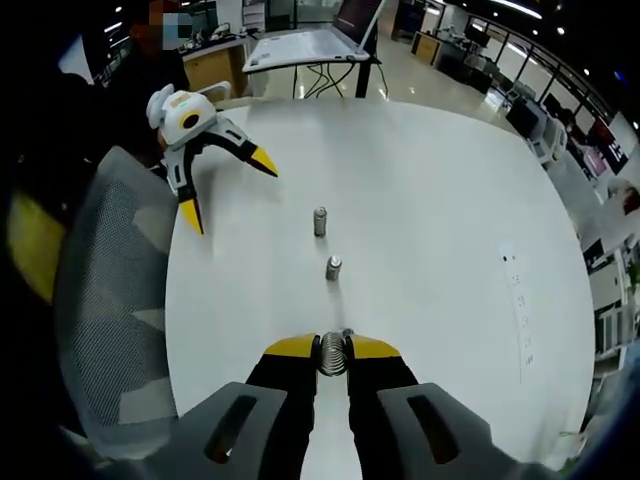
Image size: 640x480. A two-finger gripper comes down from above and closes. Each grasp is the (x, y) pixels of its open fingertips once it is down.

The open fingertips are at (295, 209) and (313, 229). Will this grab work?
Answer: No

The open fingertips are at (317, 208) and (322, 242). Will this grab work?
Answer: Yes

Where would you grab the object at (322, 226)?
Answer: [[305, 224], [333, 226]]

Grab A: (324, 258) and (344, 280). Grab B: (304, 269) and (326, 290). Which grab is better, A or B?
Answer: A

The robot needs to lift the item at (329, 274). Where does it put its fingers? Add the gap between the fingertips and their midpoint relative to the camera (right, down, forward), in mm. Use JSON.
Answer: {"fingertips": [[318, 266], [348, 274]], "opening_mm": 36, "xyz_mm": [6, 30, 246]}

